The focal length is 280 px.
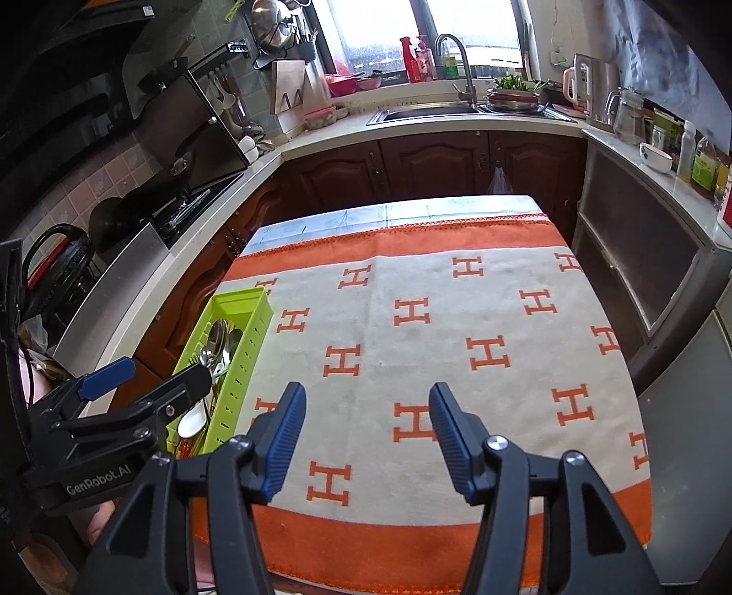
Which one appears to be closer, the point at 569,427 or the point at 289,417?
the point at 289,417

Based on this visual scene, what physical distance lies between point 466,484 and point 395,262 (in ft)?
1.284

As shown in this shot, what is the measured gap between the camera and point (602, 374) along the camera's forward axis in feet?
0.766

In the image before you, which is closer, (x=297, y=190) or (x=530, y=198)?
(x=530, y=198)

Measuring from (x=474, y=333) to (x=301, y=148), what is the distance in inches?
34.01

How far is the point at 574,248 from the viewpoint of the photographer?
861 mm

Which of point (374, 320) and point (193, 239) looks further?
point (193, 239)

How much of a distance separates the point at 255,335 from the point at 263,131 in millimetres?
1007

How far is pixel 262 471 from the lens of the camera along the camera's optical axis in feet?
0.224

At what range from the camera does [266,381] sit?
34.3 cm

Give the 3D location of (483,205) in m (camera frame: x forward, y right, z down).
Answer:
(0.506, 0.239, -0.226)

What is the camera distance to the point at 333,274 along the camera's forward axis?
453 millimetres

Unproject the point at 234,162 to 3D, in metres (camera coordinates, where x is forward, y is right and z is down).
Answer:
(0.797, -0.466, -0.539)

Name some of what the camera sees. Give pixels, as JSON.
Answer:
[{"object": "bowl", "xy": [654, 156]}, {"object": "tray", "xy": [250, 302]}]

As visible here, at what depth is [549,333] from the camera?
0.290 m

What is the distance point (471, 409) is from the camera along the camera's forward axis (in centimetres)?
26.1

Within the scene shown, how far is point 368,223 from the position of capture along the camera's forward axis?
0.542 meters

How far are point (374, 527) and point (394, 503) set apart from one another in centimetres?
3.0
